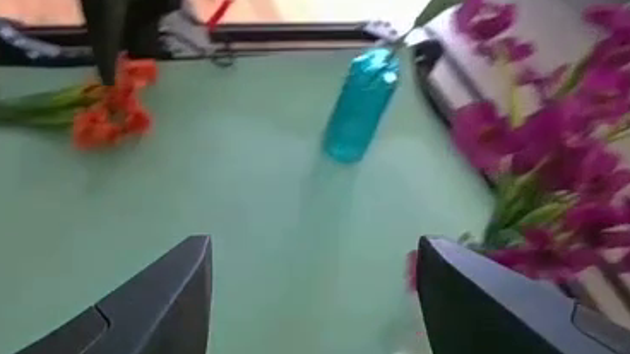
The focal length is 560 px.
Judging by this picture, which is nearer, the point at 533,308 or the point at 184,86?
the point at 533,308

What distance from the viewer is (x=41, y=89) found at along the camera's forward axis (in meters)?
0.592

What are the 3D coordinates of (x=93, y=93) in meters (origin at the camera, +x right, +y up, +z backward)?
(-0.233, 0.088, -0.567)

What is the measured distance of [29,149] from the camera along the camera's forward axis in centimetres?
54.2

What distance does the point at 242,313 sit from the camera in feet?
1.607

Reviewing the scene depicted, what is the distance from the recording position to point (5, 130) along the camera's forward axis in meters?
0.550

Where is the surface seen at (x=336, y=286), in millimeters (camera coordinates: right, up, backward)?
(19, -104, -535)

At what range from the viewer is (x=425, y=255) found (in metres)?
0.105

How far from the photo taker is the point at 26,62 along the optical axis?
603 millimetres

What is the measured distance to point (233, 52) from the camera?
717 millimetres

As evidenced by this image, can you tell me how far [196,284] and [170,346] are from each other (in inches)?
0.56

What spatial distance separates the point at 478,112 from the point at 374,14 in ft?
2.007

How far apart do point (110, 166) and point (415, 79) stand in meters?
0.445

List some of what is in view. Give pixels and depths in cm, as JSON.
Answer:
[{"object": "orange flower", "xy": [110, 112], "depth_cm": 56.4}]

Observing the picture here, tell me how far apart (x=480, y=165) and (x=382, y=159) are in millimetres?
376

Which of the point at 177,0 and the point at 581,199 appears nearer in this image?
the point at 581,199

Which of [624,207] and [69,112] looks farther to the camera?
[69,112]

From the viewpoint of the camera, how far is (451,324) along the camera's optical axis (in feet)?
0.309
